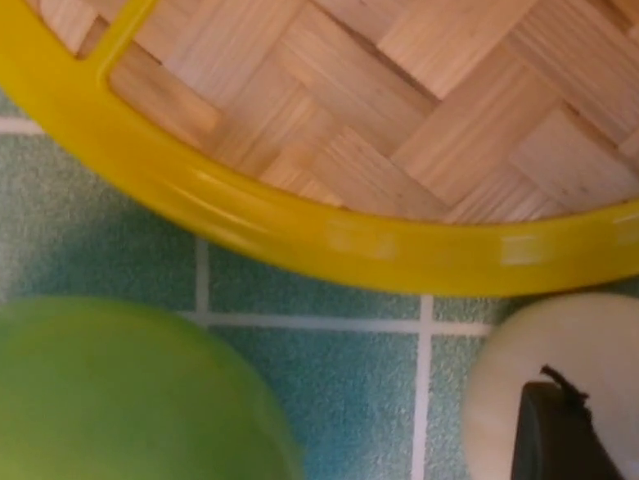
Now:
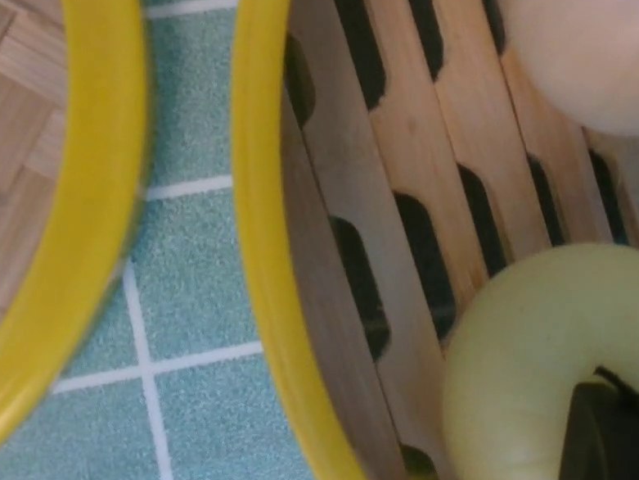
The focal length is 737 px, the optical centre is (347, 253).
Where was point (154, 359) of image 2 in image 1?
out of view
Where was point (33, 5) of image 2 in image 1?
out of view
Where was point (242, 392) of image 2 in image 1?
out of view
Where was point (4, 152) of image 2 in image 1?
out of view
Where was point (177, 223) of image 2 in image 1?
out of view
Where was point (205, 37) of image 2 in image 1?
out of view
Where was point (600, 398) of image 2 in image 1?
on the gripper
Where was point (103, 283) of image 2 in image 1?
out of view
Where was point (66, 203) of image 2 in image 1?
out of view
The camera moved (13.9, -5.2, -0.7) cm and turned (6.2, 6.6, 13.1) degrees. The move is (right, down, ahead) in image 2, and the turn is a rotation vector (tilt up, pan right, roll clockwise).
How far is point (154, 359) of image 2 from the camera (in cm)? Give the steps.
Same point in image 1: out of view, so can't triangulate
Depth ≈ 17.4 cm
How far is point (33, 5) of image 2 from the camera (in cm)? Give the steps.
Same point in image 1: out of view, so can't triangulate
Depth ≈ 14.7 cm
